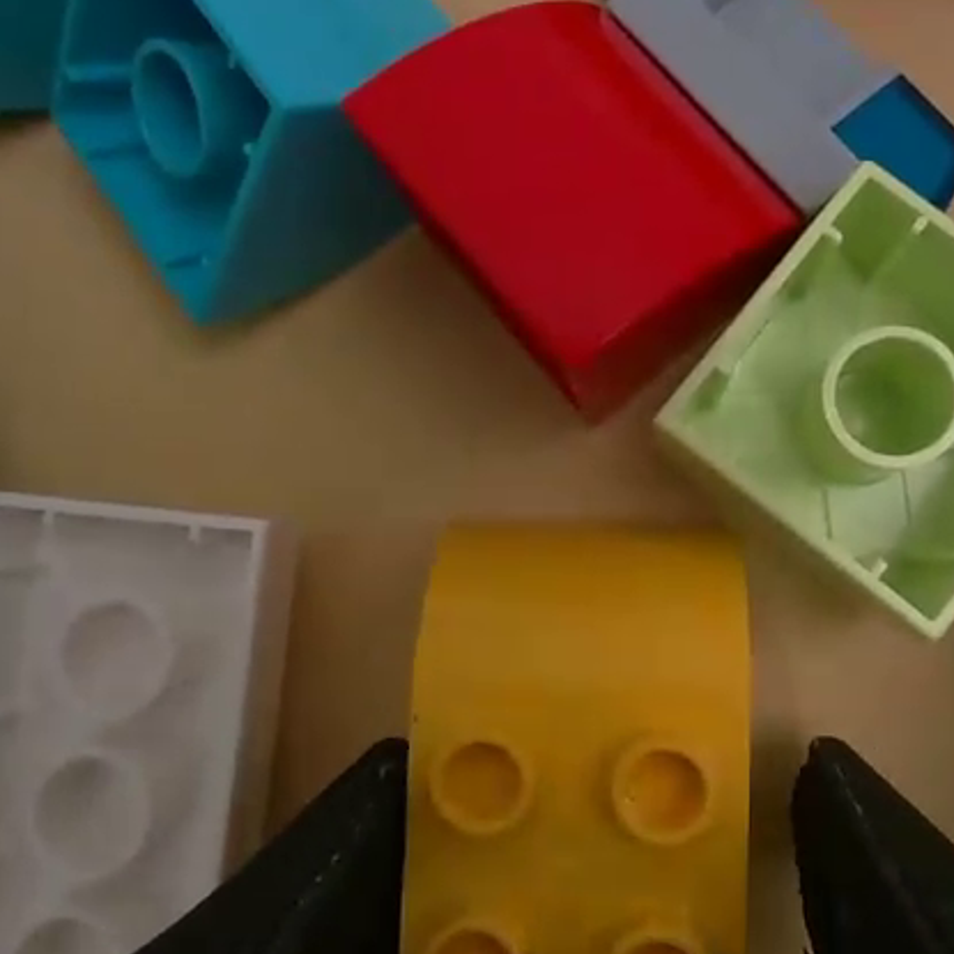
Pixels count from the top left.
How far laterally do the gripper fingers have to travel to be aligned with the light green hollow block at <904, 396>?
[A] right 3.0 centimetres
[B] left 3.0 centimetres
A
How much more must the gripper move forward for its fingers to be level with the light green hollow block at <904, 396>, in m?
0.012 metres.
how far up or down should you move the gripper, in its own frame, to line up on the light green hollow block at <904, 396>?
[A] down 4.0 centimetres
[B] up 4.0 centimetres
B
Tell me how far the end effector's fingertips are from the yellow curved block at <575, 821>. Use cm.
1.7 centimetres.
